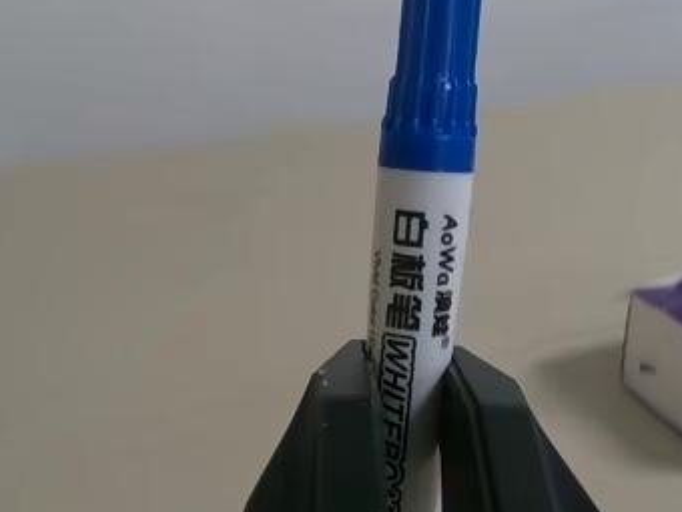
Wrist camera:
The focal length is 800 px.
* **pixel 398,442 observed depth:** 0.121 m
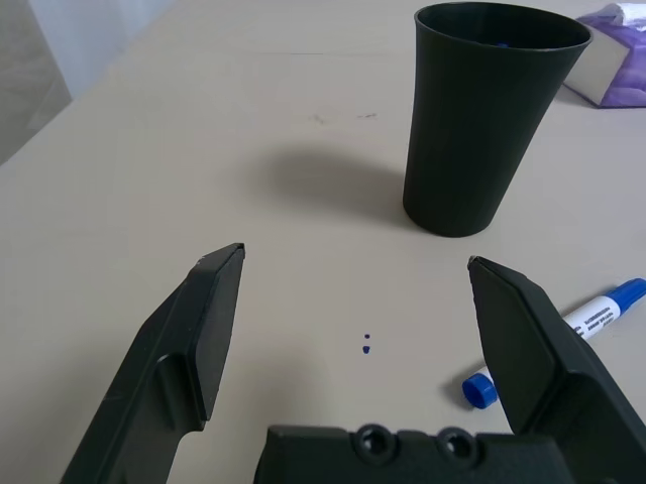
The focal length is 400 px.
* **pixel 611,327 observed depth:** 0.221 m
